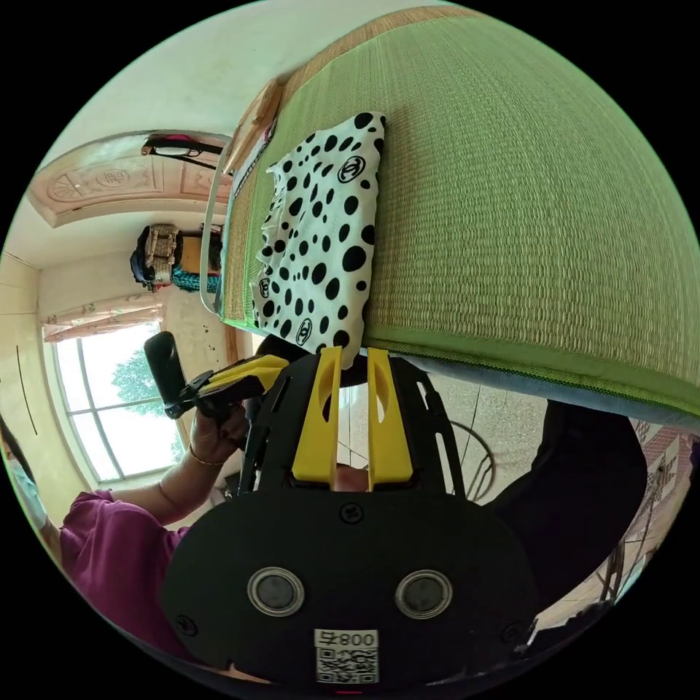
depth from camera for point column 517, row 384
Measure in millimeters. Number only.
=> 123
depth from camera for point column 312, row 323
Measure in millimeters. Number only.
=> 249
depth from camera for point column 176, row 450
Measure in millimeters. Number only.
=> 2368
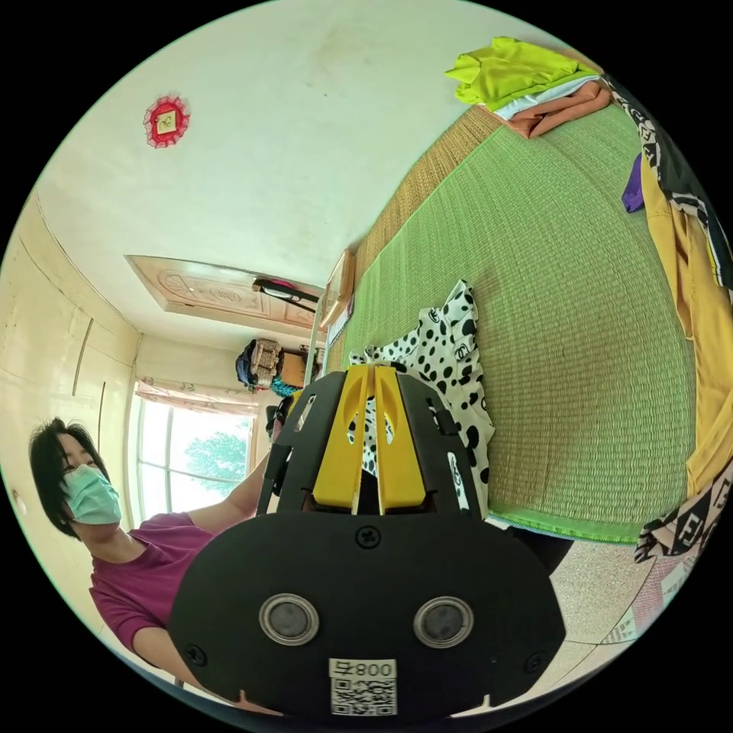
depth from camera for point column 347, row 281
Measure in millimeters. Number only.
=> 1001
depth from camera for point column 509, row 498
Measure in millimeters. Number only.
=> 214
depth from camera for point column 460, row 364
Measure in millimeters. Number only.
=> 322
